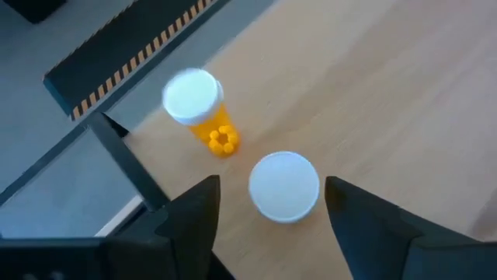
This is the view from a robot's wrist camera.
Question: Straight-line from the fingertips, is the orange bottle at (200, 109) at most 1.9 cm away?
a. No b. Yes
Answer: a

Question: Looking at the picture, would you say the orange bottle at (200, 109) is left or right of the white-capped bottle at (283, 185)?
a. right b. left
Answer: b

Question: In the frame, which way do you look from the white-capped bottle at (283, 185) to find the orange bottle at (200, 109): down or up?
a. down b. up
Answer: b

